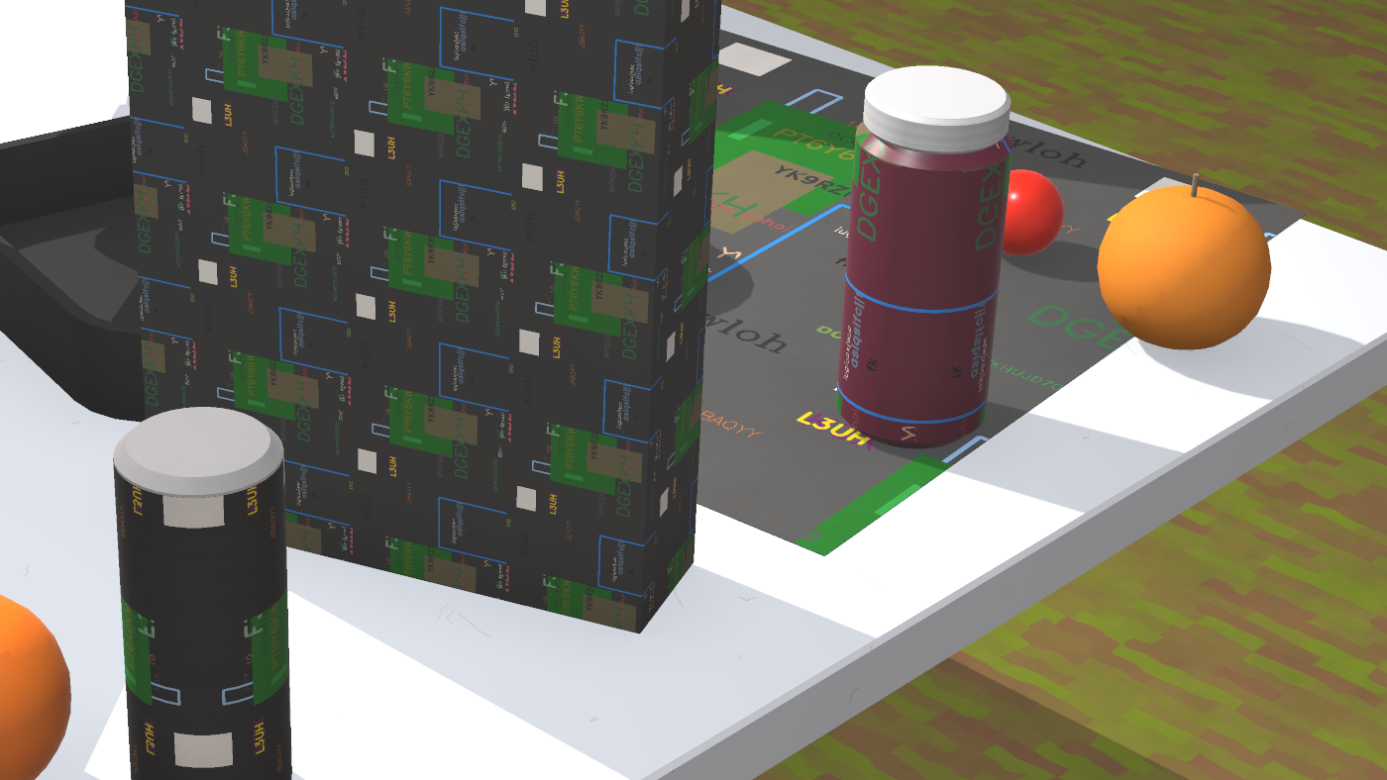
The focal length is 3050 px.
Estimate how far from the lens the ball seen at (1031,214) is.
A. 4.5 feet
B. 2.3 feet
A.
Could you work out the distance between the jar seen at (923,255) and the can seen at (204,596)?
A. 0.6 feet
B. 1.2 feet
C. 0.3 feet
B.
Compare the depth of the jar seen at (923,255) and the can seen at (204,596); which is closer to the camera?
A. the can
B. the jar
A.
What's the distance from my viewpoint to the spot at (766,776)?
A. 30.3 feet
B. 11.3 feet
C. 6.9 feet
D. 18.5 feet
C.
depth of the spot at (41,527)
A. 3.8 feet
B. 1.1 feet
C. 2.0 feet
A.
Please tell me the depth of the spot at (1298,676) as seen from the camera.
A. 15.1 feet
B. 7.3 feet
B.
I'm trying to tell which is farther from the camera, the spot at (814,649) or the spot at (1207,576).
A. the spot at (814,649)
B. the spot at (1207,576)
B.
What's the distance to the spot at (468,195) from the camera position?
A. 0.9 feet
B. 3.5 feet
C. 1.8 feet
B.
